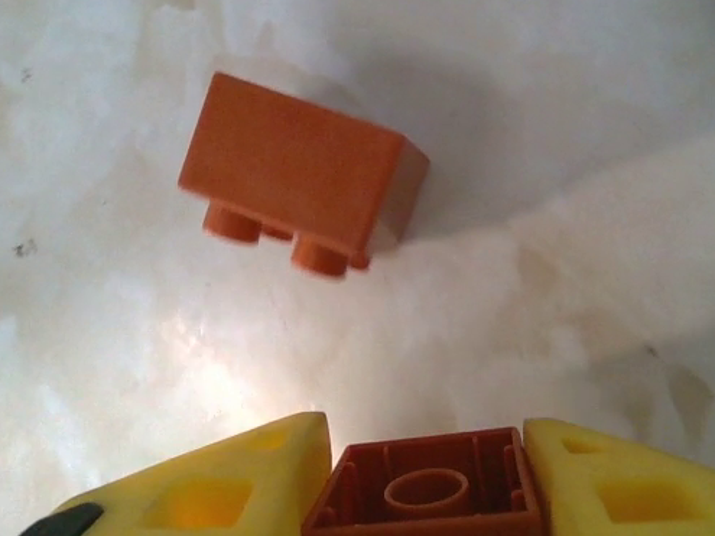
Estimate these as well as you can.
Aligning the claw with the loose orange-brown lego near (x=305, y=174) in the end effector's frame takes 17 millimetres to the left and 43 millimetres up.
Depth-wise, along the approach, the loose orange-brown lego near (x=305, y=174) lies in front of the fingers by 11 millimetres.
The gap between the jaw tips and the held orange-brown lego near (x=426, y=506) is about 14 millimetres.
